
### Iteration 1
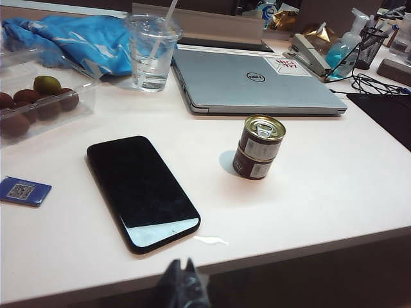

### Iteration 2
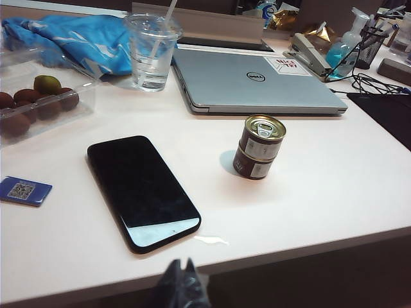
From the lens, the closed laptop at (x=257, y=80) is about 599 millimetres away.
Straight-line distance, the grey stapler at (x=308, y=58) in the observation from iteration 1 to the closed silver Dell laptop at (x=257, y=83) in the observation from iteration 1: 244 millimetres.
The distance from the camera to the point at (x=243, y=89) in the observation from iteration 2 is 553 millimetres.
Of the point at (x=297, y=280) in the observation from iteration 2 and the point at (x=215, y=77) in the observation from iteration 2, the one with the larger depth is the point at (x=297, y=280) in the observation from iteration 2.
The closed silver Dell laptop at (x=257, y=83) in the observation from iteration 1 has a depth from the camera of 588 millimetres.
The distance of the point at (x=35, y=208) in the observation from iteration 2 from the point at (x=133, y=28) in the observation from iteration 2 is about 299 millimetres.
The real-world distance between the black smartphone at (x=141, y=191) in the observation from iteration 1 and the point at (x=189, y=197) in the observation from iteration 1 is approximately 59 millimetres.
